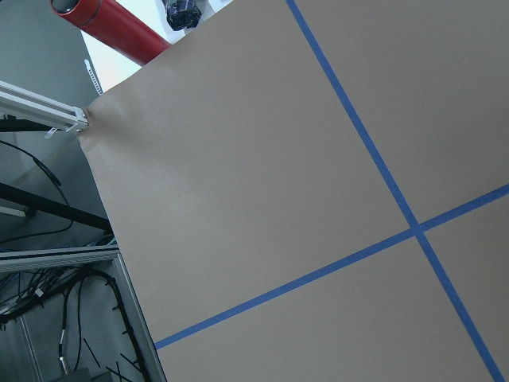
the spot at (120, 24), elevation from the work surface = 1.9 inches
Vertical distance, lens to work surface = 18.3 inches
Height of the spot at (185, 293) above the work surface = 0.0 inches
